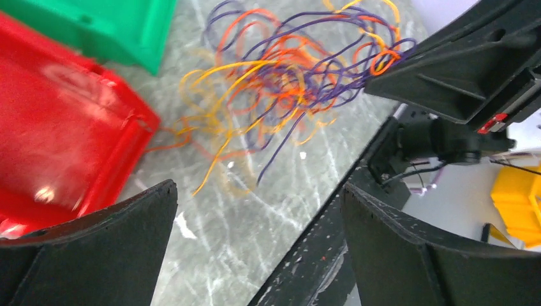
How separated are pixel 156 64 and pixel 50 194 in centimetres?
14.7

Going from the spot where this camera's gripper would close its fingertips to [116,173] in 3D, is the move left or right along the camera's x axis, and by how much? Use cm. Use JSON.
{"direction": "left", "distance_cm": 12.3}

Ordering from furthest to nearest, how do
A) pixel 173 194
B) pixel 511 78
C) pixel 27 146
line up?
1. pixel 27 146
2. pixel 511 78
3. pixel 173 194

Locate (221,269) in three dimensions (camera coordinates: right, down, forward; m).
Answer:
(-0.055, 0.128, 0.307)

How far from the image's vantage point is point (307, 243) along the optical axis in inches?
14.49

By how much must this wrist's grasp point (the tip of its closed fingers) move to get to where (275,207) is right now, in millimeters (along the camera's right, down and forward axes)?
(14, 49, 200)

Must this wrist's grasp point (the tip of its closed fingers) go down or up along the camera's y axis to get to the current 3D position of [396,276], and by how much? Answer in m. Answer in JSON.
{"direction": "down", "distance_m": 0.020}

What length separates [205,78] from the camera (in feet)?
1.037

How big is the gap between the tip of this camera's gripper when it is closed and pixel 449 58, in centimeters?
14.9

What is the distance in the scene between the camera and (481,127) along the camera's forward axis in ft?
0.653

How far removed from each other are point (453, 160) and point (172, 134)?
1.219ft

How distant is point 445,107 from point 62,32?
0.300 meters

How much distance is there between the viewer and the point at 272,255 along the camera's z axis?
13.43 inches

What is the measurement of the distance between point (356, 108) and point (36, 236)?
0.429 meters

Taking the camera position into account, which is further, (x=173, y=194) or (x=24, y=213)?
(x=24, y=213)

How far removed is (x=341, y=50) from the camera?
0.433 metres

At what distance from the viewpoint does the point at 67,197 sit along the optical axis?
241 millimetres

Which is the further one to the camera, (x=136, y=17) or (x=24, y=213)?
(x=136, y=17)

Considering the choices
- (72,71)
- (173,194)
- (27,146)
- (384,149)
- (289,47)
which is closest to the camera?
(173,194)

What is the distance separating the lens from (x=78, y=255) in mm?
72

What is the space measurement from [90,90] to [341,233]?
34.9 centimetres

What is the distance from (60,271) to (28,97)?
241 millimetres

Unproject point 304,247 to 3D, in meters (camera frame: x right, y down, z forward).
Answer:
(0.046, 0.123, 0.365)

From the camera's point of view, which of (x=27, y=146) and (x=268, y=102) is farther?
(x=268, y=102)

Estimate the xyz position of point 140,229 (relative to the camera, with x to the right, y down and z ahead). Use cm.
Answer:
(-5.0, 2.9, 10.6)

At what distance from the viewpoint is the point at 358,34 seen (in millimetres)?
459

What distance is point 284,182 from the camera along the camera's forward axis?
0.359 meters
